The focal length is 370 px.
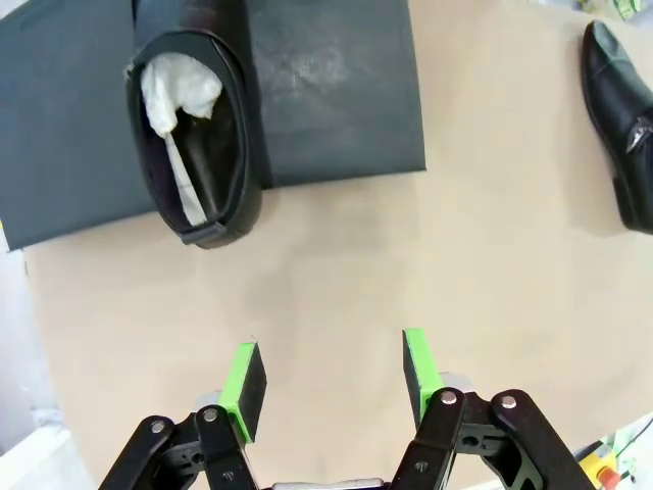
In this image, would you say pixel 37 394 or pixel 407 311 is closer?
pixel 407 311

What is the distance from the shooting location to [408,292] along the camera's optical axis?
14.23 inches

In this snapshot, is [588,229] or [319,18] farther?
[588,229]

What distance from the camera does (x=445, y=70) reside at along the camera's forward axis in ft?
1.129

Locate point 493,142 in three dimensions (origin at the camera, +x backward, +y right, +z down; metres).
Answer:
(-0.351, 0.172, -0.114)

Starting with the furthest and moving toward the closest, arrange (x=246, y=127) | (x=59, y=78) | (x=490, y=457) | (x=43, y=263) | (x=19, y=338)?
1. (x=19, y=338)
2. (x=43, y=263)
3. (x=59, y=78)
4. (x=246, y=127)
5. (x=490, y=457)

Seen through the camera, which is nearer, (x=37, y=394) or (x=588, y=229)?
(x=588, y=229)

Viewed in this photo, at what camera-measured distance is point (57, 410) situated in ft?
4.261

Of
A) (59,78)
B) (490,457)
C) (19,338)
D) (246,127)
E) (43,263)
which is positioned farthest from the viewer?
(19,338)

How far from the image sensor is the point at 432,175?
0.353 metres

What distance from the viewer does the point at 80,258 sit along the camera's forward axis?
13.97 inches

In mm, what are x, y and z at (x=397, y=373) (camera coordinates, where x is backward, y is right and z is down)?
(-367, 71, 127)

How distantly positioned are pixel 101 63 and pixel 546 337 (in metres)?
0.530

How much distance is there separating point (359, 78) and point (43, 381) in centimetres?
186.5

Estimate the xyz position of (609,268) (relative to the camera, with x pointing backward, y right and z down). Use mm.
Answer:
(-363, 345, 22)

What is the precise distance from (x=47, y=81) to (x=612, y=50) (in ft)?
2.024

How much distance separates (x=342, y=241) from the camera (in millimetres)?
357

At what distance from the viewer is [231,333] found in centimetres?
36.2

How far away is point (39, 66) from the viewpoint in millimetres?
239

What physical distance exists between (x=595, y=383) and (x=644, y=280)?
0.153 metres

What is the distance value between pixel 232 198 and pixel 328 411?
0.268 meters

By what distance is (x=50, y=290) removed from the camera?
0.357m

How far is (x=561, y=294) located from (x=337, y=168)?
0.293m
